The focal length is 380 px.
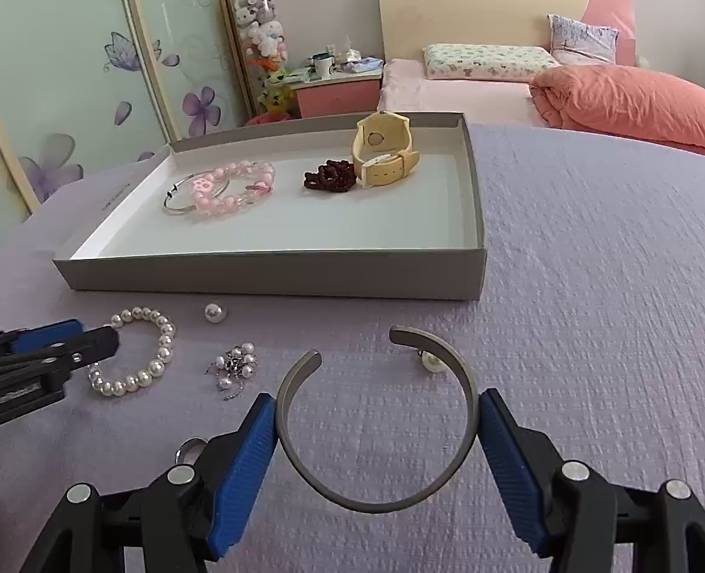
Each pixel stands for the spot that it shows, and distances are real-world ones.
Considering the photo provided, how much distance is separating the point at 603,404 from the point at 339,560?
13.1cm

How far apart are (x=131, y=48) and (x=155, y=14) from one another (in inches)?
9.13

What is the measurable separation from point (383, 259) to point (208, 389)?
0.359 feet

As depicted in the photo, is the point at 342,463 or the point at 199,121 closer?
the point at 342,463

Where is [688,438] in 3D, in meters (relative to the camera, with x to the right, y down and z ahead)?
(0.154, 0.069, 0.111)

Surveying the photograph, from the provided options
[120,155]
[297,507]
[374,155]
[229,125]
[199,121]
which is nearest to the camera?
[297,507]

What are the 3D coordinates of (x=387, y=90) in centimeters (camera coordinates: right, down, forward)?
(13.8, -83.6, 145.5)

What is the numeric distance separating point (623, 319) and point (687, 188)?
228 millimetres

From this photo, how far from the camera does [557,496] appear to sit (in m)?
0.064

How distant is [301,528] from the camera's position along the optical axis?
124 millimetres

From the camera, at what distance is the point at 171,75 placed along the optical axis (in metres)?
1.381

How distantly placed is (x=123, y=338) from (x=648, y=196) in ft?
1.374

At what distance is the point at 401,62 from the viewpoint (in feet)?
5.724

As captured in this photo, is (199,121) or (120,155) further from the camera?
(199,121)

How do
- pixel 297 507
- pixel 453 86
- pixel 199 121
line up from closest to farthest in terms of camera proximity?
1. pixel 297 507
2. pixel 453 86
3. pixel 199 121

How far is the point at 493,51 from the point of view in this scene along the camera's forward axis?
1.509 meters

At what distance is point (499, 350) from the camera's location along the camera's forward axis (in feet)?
0.553

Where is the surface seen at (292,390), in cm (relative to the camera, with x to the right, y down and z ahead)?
(-2.1, 3.5, 12.4)

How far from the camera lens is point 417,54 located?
177.3 centimetres

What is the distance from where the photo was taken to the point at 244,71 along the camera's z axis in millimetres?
1985

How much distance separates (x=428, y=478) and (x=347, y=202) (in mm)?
202

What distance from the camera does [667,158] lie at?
11.57 inches
